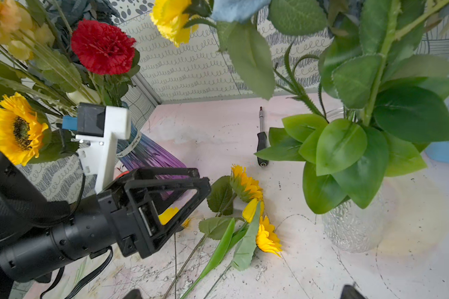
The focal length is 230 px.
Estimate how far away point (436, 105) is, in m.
0.165
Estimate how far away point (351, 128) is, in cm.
17.6
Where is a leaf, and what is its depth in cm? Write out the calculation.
Location: (411, 113)
Endpoints: (414, 86), (414, 141)
Span in pixels = 141 - 86 = 55 px
Real span: about 3.9 cm
Depth = focal length * real span / span in pixels = 230 * 3.9 / 55 = 16.3 cm
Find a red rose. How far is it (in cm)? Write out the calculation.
Location: (102, 47)
Endpoints: (95, 73), (109, 24)
Span in pixels = sqrt((109 - 95)^2 + (73 - 24)^2) = 51 px
Real span: about 6.1 cm
Depth = focal length * real span / span in pixels = 230 * 6.1 / 51 = 27.5 cm
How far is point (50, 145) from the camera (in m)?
0.346
